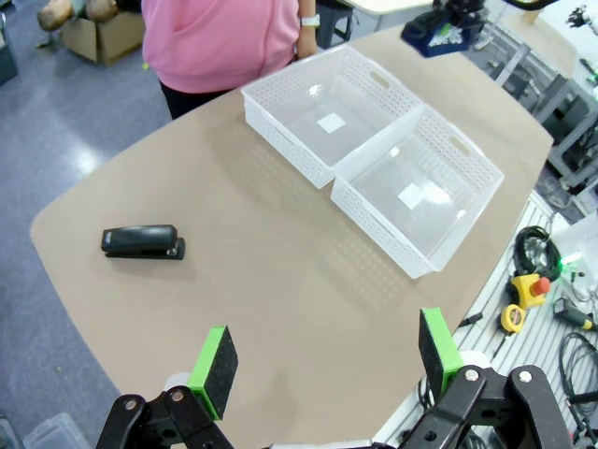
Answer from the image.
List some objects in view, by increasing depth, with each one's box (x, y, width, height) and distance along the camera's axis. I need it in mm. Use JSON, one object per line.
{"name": "black stapler", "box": [101, 224, 84, 36], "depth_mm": 419}
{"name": "white plastic basket", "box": [332, 106, 172, 173], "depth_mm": 606}
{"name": "red emergency stop button", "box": [530, 277, 20, 20], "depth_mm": 621}
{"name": "yellow tape measure", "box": [500, 304, 26, 29], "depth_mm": 641}
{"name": "white plastic basket", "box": [241, 45, 180, 143], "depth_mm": 642}
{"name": "black cable coil", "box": [559, 332, 39, 85], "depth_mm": 677}
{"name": "black cable coil", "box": [513, 225, 49, 57], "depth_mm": 762}
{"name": "cardboard box", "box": [61, 12, 84, 53], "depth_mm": 1649}
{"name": "black stool", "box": [316, 0, 37, 49], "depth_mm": 1839}
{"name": "black stool", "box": [491, 63, 42, 37], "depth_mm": 2082}

